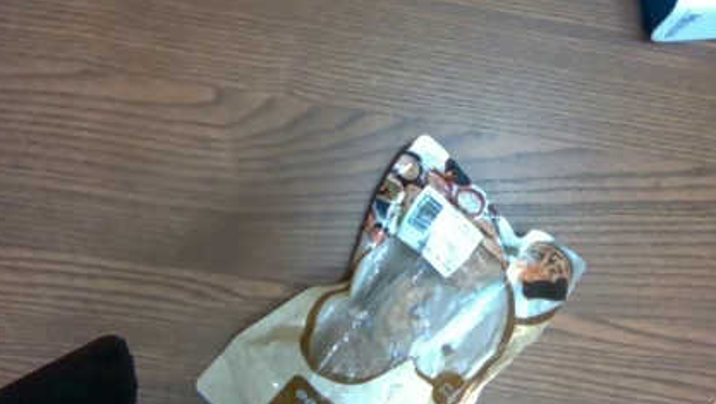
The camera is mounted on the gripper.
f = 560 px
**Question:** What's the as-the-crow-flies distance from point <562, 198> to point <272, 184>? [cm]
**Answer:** 20.5

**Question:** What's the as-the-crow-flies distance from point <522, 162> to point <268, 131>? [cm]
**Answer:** 18.0

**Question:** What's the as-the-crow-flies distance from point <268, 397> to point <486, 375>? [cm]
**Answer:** 13.8

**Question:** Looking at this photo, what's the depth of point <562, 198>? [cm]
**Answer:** 39.0

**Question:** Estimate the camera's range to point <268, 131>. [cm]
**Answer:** 39.1

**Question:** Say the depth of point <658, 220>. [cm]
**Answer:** 39.0

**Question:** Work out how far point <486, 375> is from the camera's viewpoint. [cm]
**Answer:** 35.8

